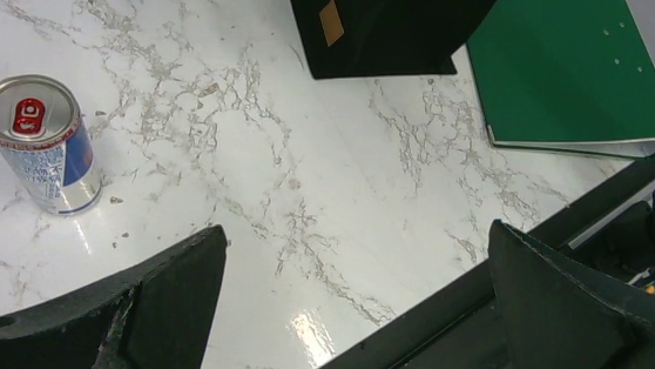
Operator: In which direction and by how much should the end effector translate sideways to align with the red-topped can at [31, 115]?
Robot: Left 20 centimeters
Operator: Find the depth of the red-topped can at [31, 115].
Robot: About 28 centimeters
